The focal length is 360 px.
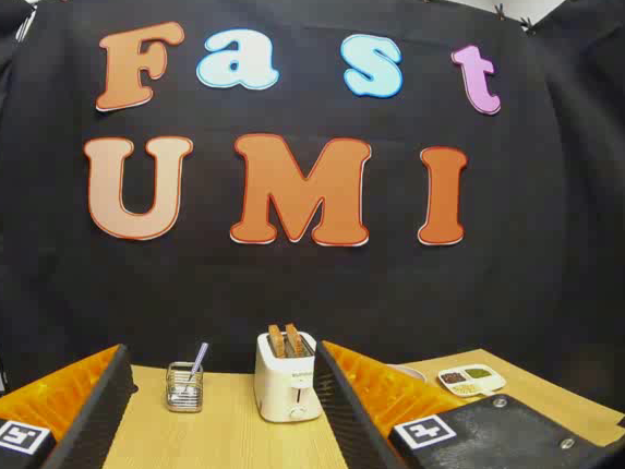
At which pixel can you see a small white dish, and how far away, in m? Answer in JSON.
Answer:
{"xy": [469, 381], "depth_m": 0.735}

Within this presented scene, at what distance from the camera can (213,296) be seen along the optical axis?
817mm

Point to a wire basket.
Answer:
[183, 386]

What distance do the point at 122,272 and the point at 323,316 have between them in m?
0.509

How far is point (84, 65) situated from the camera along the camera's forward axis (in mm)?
753

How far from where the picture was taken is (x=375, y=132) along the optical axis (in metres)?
0.914

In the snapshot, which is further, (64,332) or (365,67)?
(365,67)

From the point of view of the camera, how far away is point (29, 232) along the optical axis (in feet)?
2.360

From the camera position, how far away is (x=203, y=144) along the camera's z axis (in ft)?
2.686

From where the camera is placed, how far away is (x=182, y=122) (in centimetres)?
81.2

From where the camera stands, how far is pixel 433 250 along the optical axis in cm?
94.1

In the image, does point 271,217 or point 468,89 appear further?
point 468,89

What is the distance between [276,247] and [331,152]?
301 millimetres

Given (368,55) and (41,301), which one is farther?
(368,55)

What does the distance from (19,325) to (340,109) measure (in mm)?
1110

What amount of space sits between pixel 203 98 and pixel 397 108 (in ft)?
1.757

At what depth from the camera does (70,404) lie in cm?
8.4

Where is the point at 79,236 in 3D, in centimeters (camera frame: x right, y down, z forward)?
(-57.3, 1.7, 75.5)

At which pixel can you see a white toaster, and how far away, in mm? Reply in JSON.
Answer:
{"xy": [286, 377], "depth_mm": 560}

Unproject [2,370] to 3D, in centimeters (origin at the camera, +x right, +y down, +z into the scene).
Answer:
(-83.3, 49.5, 66.7)
